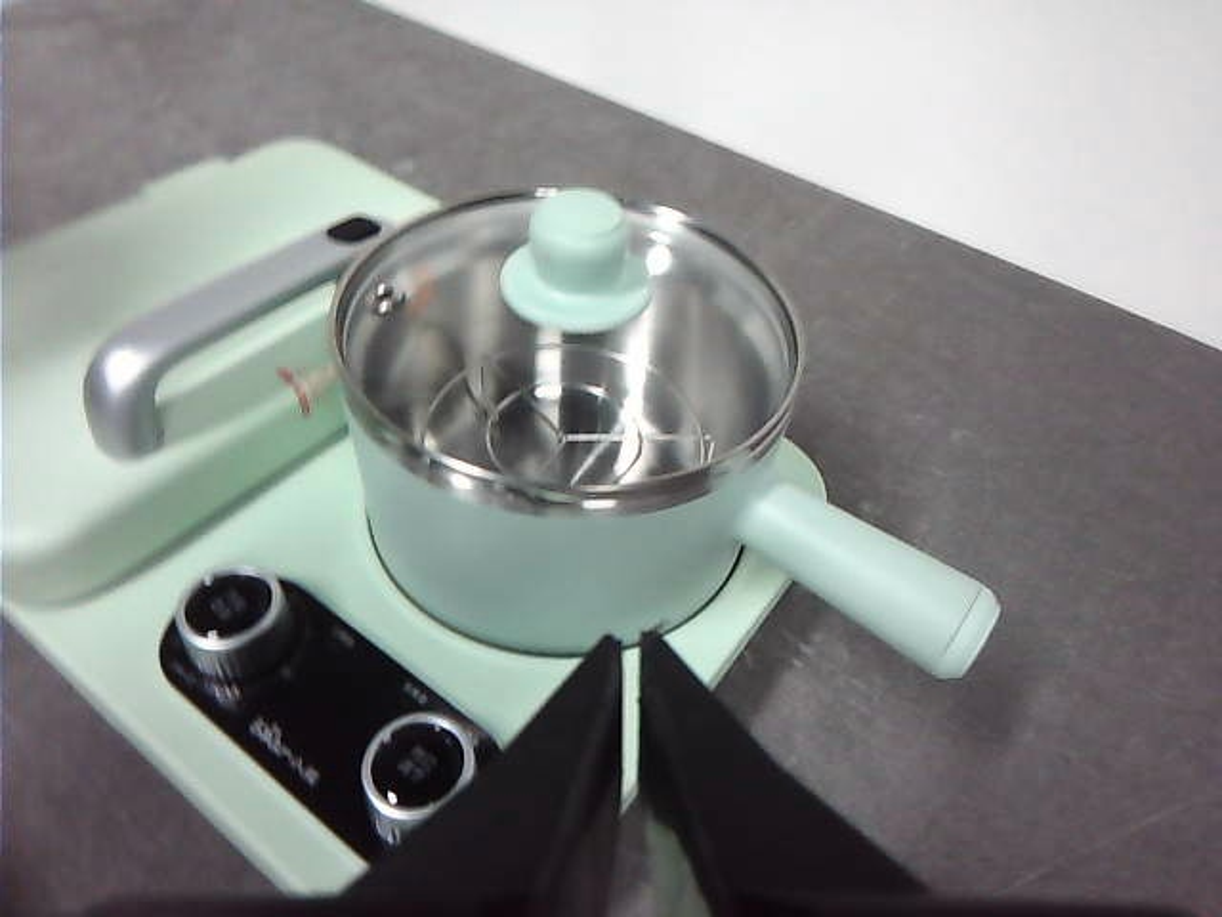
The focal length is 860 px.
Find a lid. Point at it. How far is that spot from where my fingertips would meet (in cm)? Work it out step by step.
Where the fingertips would meet: pixel (633, 662), depth ≈ 12.3 cm
Lid: pixel (464, 348), depth ≈ 31.9 cm
Ahead = object depth - fingertip depth = 31.9 - 12.3 = 19.6 cm
Right of the fingertips ≈ -6.1 cm
Down from the fingertips ≈ -6.9 cm
Distance = √(ahead² + right² + down²) = √(19.6² + (-6.1)² + (-6.9)²) = 21.7 cm
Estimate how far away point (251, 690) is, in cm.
28.0
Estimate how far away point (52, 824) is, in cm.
29.9
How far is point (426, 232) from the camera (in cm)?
30.9
